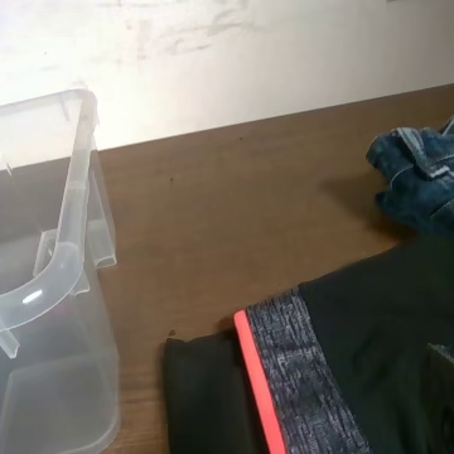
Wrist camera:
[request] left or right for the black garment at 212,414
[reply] Right
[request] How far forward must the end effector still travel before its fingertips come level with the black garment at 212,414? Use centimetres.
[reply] 9.6 cm
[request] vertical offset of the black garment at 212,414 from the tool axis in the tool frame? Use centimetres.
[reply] 12.4 cm down
